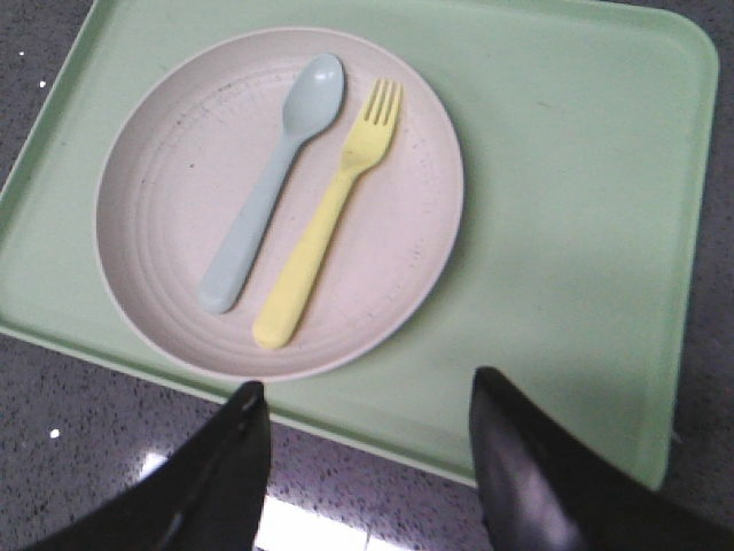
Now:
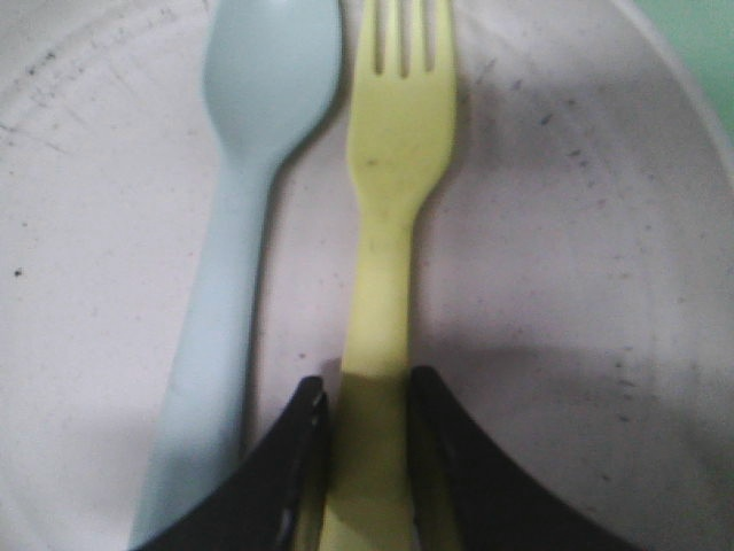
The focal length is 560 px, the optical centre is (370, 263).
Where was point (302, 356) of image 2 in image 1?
[292, 218]
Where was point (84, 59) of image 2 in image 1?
[241, 89]
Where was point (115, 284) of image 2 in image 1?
[228, 176]
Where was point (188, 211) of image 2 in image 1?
[264, 154]
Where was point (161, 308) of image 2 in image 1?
[243, 189]
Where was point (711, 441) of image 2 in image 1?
[443, 280]
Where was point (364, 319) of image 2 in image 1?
[317, 201]
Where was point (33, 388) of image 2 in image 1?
[185, 209]
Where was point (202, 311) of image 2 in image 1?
[258, 190]
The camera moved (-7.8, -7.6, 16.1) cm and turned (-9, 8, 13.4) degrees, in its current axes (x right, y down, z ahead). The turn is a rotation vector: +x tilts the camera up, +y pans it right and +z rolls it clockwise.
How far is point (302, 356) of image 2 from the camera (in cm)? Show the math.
In image 1: (292, 218)
Lens distortion: small
With the camera's turn undone = (292, 218) rotated by (9, -8, -13.4) degrees = (188, 155)
Shift in y = 155 - 356 = -201 px
Pixels from centre = 155 - 263 = -108 px
Depth = (focal length * move down - pixels from centre * move ahead) / shift = (560 * (-7.6) - (-108) * 16.1) / (-201) = (-4256 - (-1738.8)) / (-201) = -2517.2 / (-201) = 12.5 cm
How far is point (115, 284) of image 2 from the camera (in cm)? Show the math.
In image 1: (228, 176)
Lens distortion: small
With the camera's turn undone = (228, 176) rotated by (9, -8, -13.4) degrees = (106, 125)
Shift in y = 125 - 284 = -159 px
Pixels from centre = 125 - 263 = -138 px
Depth = (focal length * move down - pixels from centre * move ahead) / shift = (560 * (-7.6) - (-138) * 16.1) / (-159) = (-4256 - (-2221.8)) / (-159) = -2034.2 / (-159) = 12.8 cm
